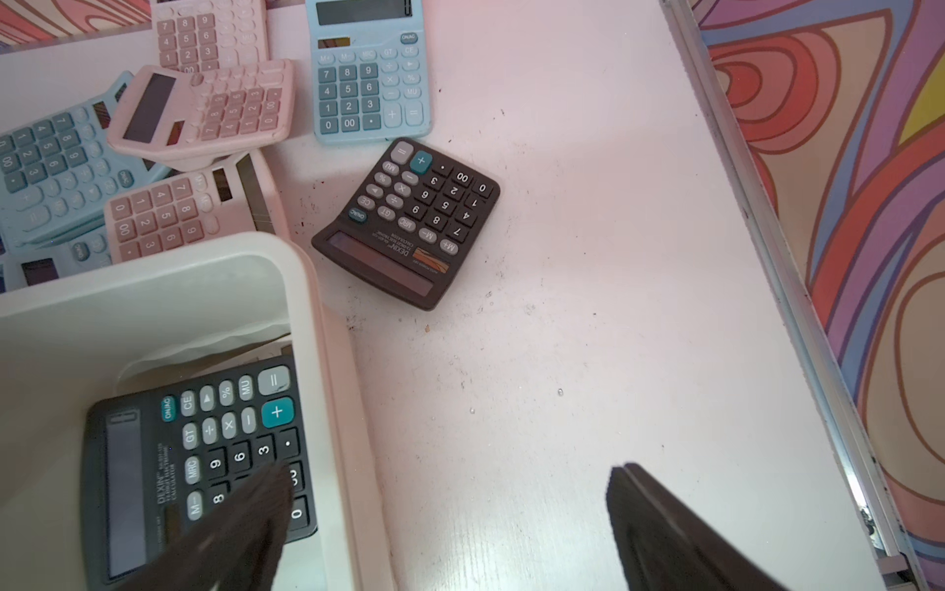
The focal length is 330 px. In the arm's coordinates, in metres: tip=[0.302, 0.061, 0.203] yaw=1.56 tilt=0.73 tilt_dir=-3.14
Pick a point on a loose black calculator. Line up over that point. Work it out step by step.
Loose black calculator: at (409, 224)
Spot straight below the gripper: (460, 422)
Offset right in the picture ≈ -0.047 m
Offset up in the picture ≈ 0.159 m
Picture right, in the arm's axes = (cos(yaw), sin(yaw)) = (cos(1.56), sin(1.56)) = (0.011, 1.000)
Picture up, in the arm's axes = (-sin(yaw), cos(yaw)) = (-1.000, 0.011)
Move = offset right × picture right + offset up × picture up = -0.047 × (0.011, 1.000) + 0.159 × (-1.000, 0.011) = (-0.160, -0.045) m
Target = tip + move = (0.302, 0.061) + (-0.160, -0.045) = (0.142, 0.016) m
Distance to move = √((-0.160)² + (-0.045)²) = 0.166 m
Lined up before moving (within 0.02 m)? 0.166 ≥ 0.02, so no
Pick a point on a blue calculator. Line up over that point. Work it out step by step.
Blue calculator: at (368, 71)
Spot straight below the gripper: (460, 422)
Offset right in the picture ≈ -0.096 m
Offset up in the picture ≈ 0.317 m
Picture right, in the arm's axes = (cos(yaw), sin(yaw)) = (cos(1.56), sin(1.56)) = (0.011, 1.000)
Picture up, in the arm's axes = (-sin(yaw), cos(yaw)) = (-1.000, 0.011)
Move = offset right × picture right + offset up × picture up = -0.096 × (0.011, 1.000) + 0.317 × (-1.000, 0.011) = (-0.318, -0.093) m
Target = tip + move = (0.302, 0.061) + (-0.318, -0.093) = (-0.016, -0.032) m
Distance to move = √((-0.318)² + (-0.093)²) = 0.331 m
Lined up before moving (within 0.02 m)? 0.331 ≥ 0.02, so no
